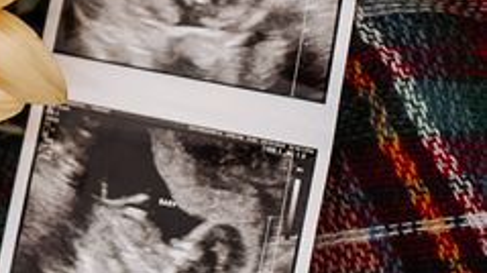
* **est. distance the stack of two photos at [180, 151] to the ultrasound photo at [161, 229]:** 2.9 centimeters
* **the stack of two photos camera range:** 78.2 centimeters
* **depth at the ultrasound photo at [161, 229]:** 78.4 centimeters
